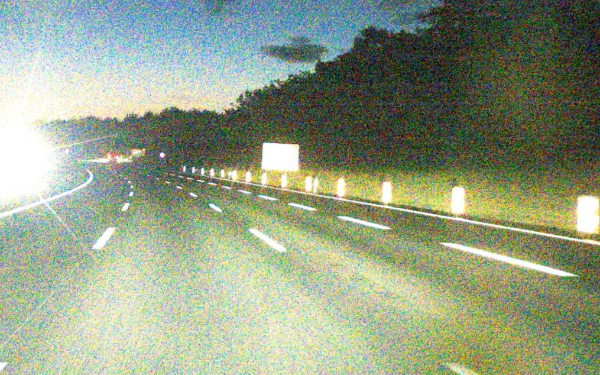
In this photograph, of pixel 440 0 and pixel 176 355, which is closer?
pixel 176 355

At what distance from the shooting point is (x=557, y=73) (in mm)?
42359

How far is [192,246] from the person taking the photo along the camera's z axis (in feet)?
63.7

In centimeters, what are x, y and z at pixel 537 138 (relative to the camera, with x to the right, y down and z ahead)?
(1004, -201, 4142)

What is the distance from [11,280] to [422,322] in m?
6.01

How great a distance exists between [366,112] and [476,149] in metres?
19.4

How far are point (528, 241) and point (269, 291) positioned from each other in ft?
37.3

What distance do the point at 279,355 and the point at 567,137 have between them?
36960 millimetres

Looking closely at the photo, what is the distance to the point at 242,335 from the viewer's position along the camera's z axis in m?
9.01

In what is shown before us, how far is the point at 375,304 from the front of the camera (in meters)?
11.2

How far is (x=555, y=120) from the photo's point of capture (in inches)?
1616

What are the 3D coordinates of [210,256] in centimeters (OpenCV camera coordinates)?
(-161, 120, 1718)

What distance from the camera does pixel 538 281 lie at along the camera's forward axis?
1399cm

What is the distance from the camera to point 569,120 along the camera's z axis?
134ft

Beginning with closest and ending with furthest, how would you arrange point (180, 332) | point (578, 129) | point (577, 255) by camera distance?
point (180, 332) → point (577, 255) → point (578, 129)

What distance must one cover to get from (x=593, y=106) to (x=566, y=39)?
9106mm

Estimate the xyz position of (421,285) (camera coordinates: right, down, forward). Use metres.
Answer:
(1.66, 1.29, 13.31)

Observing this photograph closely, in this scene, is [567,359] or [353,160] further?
[353,160]

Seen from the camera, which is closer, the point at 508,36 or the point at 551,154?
the point at 551,154

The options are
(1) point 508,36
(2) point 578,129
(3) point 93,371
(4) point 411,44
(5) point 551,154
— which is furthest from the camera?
(4) point 411,44

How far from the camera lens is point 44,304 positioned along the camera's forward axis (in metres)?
10.7

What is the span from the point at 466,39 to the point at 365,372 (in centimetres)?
5563

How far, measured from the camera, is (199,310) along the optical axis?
10621 mm
